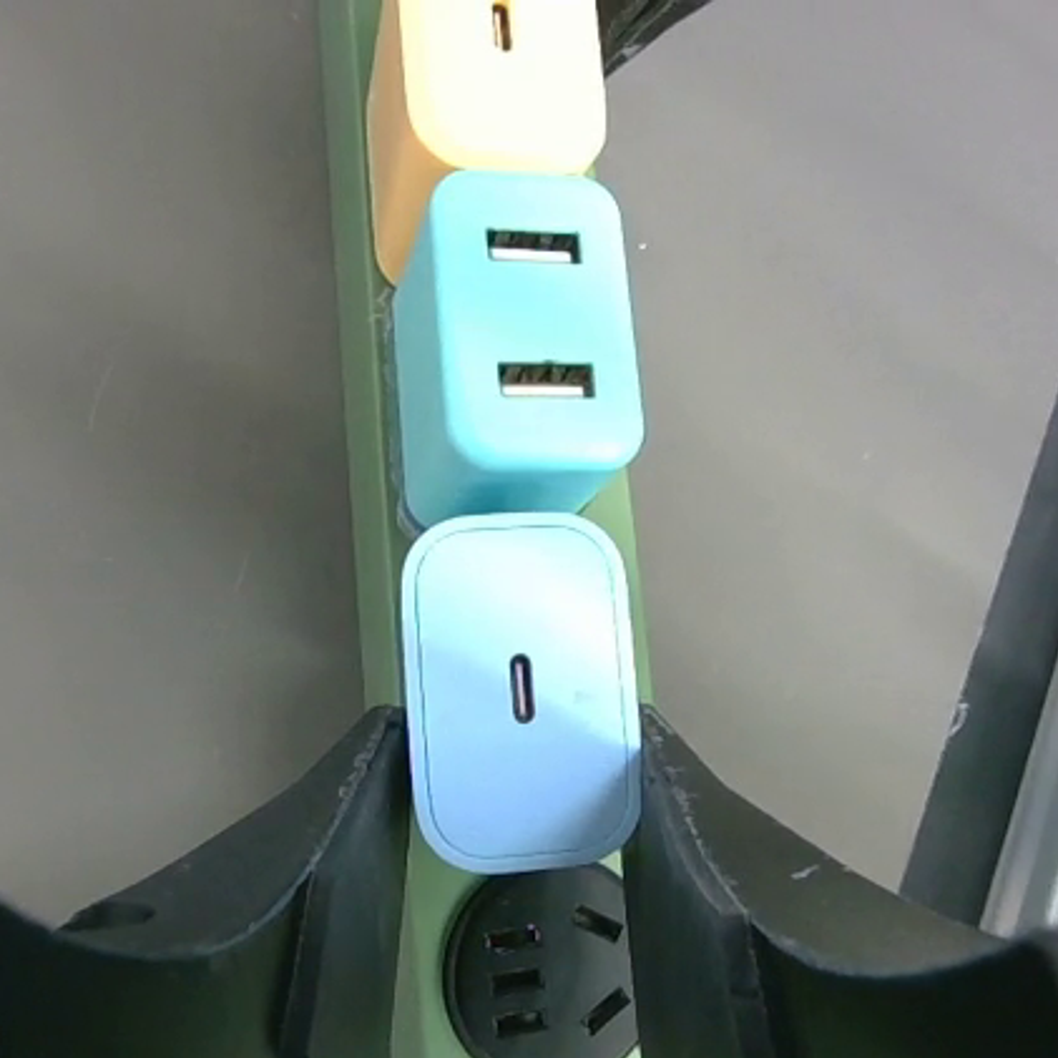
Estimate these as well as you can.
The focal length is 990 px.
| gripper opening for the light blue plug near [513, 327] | 3.2 cm |
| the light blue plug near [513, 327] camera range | 12.3 cm |
